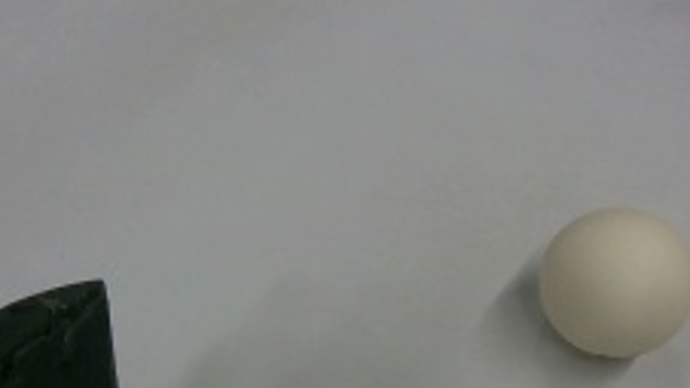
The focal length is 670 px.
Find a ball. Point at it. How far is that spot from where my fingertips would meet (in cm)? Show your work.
Where the fingertips would meet: at (435, 328), depth ≈ 11.4 cm
Ball: at (618, 282), depth ≈ 16.2 cm
Ahead = object depth − fingertip depth = 16.2 − 11.4 = 4.8 cm
Right of the fingertips ≈ 4.9 cm
Down from the fingertips ≈ -0.8 cm
Straight-line distance = √(ahead² + right² + down²) = √(4.8² + 4.9² + (-0.8)²) = 6.9 cm
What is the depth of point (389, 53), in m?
0.270
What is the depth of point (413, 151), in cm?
23.7
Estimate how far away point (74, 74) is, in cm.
26.5
